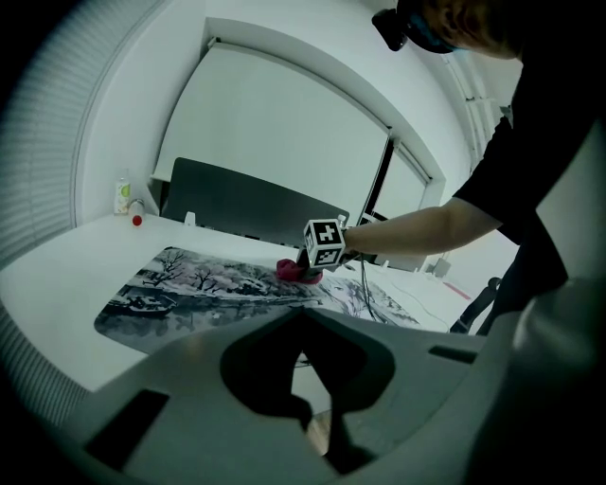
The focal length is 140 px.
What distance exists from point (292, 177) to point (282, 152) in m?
0.139

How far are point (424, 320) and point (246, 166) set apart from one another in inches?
40.89

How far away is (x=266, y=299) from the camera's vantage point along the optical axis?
0.996ft

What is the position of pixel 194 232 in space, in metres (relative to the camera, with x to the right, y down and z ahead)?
(-0.403, -0.029, 0.465)

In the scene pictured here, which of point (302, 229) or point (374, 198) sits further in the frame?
point (374, 198)

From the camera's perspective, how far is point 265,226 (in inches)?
23.61

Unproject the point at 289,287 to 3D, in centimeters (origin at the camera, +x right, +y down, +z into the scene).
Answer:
(-3.4, 13.0, 38.0)

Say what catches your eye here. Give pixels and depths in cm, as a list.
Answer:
- cloth (291, 270): 39.7 cm

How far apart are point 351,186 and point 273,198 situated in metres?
0.578

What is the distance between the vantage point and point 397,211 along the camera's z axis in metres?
1.191

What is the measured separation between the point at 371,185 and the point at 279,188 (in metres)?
0.729

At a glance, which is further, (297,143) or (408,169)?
(408,169)

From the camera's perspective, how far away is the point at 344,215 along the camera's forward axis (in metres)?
0.693

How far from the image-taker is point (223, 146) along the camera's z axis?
1.876 feet

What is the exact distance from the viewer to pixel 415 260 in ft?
3.745

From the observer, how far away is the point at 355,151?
0.799 meters

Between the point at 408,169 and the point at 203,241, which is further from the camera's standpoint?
the point at 408,169

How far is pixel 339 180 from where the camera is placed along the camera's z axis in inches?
32.95
